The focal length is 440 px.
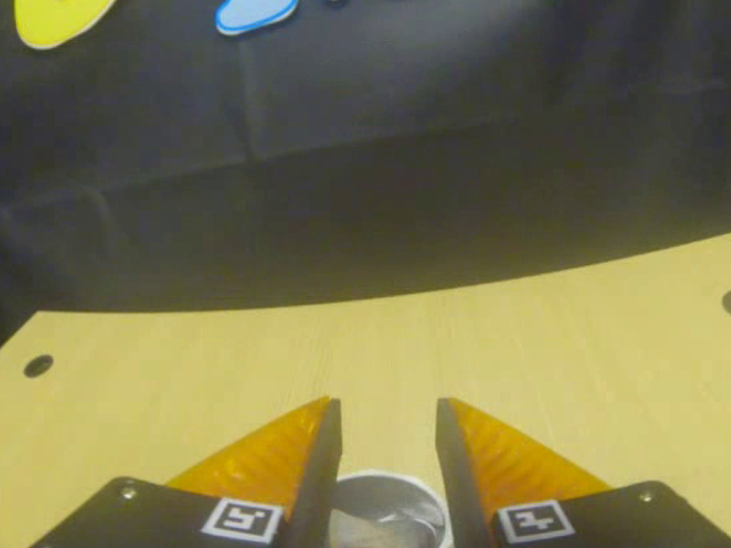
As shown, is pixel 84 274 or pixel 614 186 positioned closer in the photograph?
pixel 614 186

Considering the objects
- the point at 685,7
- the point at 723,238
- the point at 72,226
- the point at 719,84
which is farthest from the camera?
the point at 72,226

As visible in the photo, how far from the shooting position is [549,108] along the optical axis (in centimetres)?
39.9

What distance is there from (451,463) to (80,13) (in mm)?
670

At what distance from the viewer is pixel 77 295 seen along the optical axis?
0.604m

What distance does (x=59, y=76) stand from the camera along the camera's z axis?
422 millimetres

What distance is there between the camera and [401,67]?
1.282ft

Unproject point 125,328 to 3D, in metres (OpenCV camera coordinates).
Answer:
(-0.317, 0.093, 0.498)

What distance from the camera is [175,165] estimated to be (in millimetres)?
473

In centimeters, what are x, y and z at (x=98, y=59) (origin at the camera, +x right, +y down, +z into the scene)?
(-36.1, -29.7, 40.9)

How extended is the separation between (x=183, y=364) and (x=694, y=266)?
59.3 cm

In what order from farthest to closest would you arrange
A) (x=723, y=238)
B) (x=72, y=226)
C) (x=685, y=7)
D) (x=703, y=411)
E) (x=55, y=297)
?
(x=55, y=297) → (x=72, y=226) → (x=723, y=238) → (x=685, y=7) → (x=703, y=411)

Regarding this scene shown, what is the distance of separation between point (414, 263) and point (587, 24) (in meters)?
0.379

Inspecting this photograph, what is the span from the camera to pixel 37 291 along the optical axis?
0.617 meters

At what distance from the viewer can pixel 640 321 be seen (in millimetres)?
355

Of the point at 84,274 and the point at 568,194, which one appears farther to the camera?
the point at 84,274

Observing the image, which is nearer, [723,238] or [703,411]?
[703,411]

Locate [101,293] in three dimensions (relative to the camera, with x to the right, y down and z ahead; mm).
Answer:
(-425, 53, 593)

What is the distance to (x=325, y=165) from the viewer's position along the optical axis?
0.455 metres

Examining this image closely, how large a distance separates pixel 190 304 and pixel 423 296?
33.3 cm

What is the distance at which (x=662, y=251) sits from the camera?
44.3cm

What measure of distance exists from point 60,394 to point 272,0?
561 mm

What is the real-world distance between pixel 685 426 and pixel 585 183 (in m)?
0.331
